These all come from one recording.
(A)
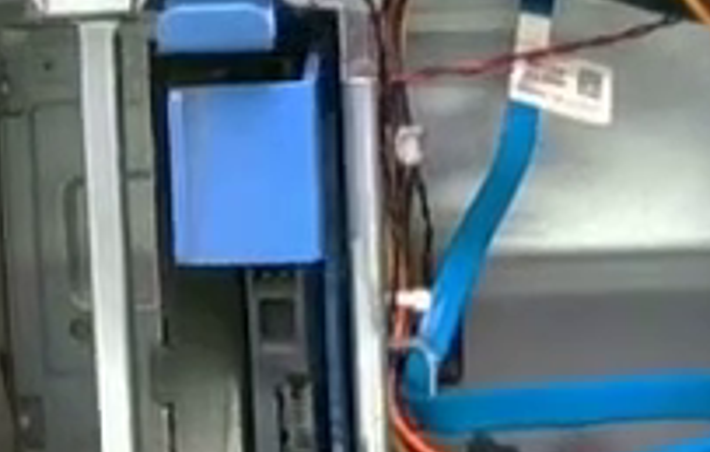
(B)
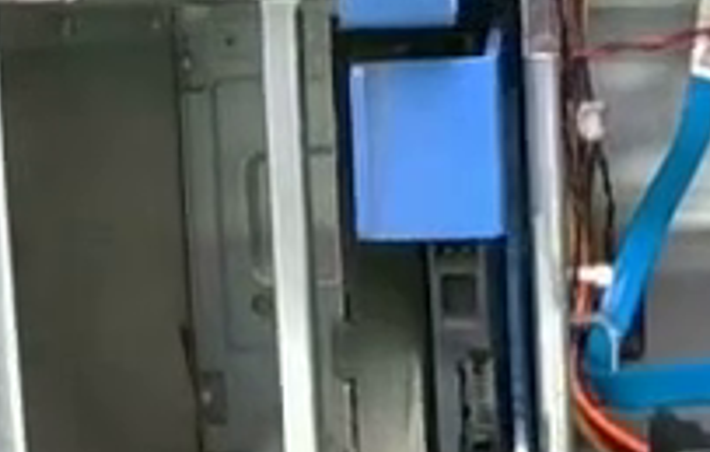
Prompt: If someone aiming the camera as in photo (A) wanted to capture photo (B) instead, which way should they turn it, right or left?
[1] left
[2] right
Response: [1]

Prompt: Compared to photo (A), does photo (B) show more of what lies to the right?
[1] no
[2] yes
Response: [1]

